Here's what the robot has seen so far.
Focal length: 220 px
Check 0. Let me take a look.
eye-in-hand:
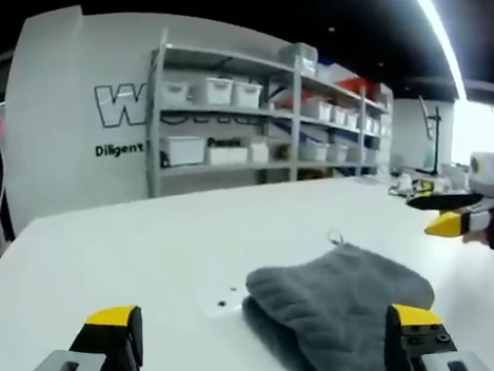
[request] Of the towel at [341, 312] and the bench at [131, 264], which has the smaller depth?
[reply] the towel
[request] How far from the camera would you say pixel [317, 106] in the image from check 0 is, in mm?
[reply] 2693 mm
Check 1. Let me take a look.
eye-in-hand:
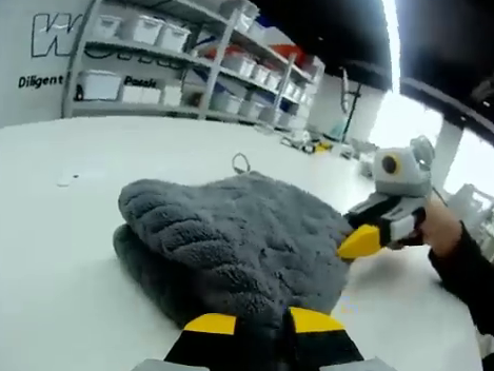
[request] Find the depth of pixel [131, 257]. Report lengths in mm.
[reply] 139 mm
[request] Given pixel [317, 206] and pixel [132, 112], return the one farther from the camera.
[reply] pixel [132, 112]
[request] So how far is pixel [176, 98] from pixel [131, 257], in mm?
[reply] 2600 mm
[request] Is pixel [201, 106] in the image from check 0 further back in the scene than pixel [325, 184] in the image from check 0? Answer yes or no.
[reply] yes
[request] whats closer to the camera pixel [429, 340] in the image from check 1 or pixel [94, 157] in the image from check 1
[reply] pixel [429, 340] in the image from check 1
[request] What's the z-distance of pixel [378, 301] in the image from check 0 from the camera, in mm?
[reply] 170 mm
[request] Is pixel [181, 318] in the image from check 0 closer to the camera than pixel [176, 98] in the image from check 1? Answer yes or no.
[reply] yes
